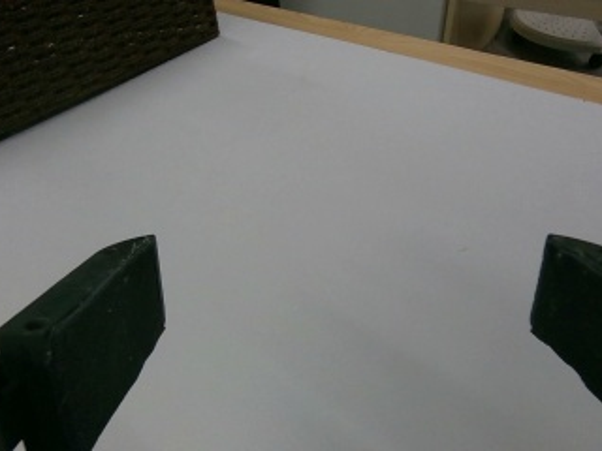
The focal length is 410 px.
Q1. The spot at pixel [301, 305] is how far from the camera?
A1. 238 millimeters

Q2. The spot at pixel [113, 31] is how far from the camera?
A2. 423 millimeters

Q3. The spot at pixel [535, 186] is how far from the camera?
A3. 288 millimeters

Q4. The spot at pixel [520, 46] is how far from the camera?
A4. 1727 millimeters

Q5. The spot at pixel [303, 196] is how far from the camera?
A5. 304 millimeters

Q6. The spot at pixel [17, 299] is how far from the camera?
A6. 260 millimeters

